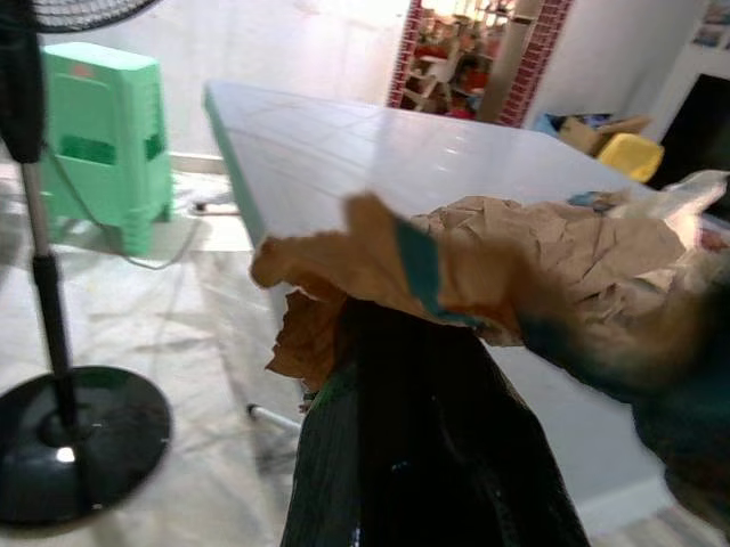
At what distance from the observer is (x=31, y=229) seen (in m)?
0.656

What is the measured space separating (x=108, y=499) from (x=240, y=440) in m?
0.255

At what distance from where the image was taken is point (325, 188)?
45.4 cm

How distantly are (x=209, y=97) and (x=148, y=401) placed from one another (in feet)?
2.191

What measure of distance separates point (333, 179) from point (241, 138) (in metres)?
0.127

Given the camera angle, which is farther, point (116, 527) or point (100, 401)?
point (100, 401)

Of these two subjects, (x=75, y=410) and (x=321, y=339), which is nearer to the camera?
(x=321, y=339)

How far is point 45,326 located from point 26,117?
0.335 metres

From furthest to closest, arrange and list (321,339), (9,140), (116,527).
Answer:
(116,527) > (9,140) > (321,339)

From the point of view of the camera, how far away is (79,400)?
3.085 ft

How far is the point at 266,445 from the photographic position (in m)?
0.993

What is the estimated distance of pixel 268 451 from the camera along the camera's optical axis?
38.64 inches

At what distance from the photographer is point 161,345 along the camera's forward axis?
3.750 ft

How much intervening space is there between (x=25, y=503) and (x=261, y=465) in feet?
1.301

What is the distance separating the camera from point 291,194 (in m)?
0.422

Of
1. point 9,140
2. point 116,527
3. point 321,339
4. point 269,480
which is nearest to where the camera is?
point 321,339

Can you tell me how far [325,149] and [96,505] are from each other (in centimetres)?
73.9

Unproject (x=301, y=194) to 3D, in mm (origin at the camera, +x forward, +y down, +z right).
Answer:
(428, -74, -62)

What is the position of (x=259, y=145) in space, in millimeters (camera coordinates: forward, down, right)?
(518, -145, -122)

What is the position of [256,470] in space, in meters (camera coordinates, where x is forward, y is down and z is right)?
(0.938, 0.397, -0.228)

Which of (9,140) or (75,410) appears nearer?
(9,140)

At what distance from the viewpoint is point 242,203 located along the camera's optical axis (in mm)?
413

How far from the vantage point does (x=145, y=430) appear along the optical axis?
930 millimetres
